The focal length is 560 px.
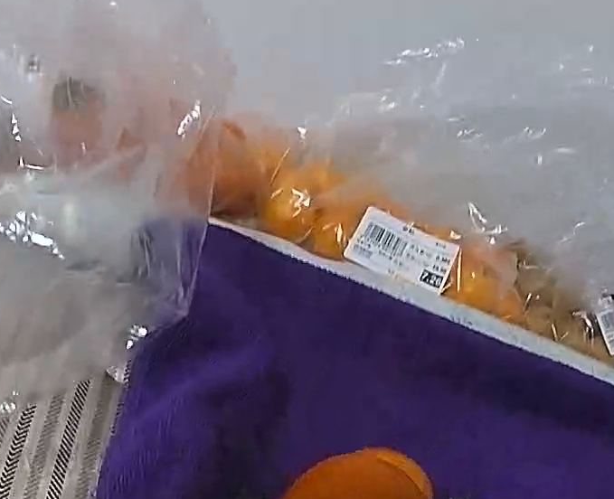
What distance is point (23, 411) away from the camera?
0.163m

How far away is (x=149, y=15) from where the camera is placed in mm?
160

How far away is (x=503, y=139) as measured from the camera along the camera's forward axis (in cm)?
36.3

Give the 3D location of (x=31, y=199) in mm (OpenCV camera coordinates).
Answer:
(-81, -18, 150)

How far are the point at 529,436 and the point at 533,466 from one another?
0.020m

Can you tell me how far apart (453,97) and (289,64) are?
4.28 inches

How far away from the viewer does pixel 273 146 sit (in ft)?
1.086

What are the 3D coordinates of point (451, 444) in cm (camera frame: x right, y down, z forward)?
(6.2, 8.2, 22.0)

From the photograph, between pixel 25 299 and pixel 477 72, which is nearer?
pixel 25 299

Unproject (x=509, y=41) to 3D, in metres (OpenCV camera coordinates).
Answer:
(0.133, -0.149, 0.348)

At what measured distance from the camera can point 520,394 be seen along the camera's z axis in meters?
0.248

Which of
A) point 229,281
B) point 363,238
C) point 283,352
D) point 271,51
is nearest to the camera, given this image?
point 229,281

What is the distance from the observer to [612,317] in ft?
1.089

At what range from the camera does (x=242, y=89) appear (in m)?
0.349

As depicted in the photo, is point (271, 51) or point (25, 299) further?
point (271, 51)

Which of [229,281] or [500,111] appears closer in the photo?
[229,281]

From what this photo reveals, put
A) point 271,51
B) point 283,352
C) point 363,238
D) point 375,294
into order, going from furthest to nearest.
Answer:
1. point 271,51
2. point 363,238
3. point 375,294
4. point 283,352

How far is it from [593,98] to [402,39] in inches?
5.96

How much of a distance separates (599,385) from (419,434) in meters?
0.115

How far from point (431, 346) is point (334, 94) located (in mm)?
187

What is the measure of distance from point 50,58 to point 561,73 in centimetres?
33.0

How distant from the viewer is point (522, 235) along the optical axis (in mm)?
358

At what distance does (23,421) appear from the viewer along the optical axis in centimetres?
15.9
